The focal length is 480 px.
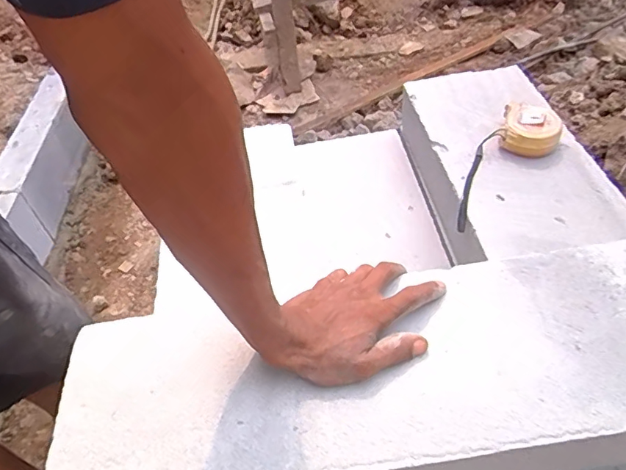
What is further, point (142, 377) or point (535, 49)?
point (535, 49)

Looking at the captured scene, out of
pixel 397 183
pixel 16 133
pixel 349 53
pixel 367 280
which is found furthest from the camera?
pixel 349 53

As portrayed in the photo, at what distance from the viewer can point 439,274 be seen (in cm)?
45.0

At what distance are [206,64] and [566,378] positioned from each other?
0.34 metres

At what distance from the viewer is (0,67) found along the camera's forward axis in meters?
1.99

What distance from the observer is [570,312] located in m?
0.41

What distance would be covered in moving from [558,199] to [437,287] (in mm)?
289

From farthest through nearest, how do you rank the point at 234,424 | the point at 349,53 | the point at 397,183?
the point at 349,53
the point at 397,183
the point at 234,424

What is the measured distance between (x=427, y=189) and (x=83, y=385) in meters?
0.57

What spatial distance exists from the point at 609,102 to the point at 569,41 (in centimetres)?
71.7

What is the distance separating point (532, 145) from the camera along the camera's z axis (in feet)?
2.15

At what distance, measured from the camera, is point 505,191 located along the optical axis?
0.63 metres

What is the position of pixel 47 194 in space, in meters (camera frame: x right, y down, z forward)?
(-0.687, -0.104, 1.245)

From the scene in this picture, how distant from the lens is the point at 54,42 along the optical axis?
199 mm

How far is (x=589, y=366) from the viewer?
1.234ft

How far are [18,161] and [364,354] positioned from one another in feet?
3.89

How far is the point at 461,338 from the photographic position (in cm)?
40.7

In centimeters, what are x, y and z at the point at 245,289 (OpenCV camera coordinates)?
(-4.7, 3.8, 33.3)

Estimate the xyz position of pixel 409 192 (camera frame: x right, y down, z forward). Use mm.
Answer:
(157, -69, 783)

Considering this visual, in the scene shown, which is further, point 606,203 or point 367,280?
point 606,203

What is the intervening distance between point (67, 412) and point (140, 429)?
0.07 meters

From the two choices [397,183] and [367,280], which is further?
[397,183]

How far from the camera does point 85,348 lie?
442 millimetres
